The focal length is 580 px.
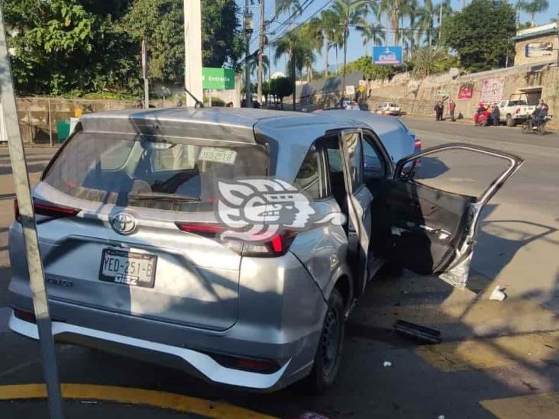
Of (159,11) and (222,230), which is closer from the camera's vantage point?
(222,230)

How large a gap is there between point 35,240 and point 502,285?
5.36m

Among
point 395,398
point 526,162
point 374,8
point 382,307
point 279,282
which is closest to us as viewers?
point 279,282

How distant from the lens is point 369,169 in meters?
6.37

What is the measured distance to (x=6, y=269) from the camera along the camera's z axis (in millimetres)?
6227

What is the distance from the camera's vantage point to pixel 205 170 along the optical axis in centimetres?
334

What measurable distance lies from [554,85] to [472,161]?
25160mm

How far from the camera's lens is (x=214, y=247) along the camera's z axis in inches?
122

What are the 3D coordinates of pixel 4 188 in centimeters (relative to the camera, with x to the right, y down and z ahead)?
(-526, -41, 1120)

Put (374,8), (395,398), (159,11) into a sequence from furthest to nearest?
(374,8) > (159,11) > (395,398)

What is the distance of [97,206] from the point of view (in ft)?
11.0

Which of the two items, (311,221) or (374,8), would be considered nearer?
(311,221)

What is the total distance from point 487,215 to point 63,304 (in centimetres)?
830

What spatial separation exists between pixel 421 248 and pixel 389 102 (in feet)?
185

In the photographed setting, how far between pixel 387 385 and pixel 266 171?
183cm

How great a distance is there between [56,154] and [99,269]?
0.95 meters

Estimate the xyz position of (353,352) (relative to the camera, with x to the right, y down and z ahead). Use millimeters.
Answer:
(581, 1126, 4605)

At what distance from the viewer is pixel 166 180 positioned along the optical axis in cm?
342

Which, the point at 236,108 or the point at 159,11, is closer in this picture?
the point at 236,108

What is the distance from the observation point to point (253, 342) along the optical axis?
3072 mm

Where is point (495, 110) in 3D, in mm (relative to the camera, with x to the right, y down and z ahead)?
(14110, -6470, 38062)

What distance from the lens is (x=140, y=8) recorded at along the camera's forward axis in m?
25.4

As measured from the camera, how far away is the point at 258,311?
3.07 metres
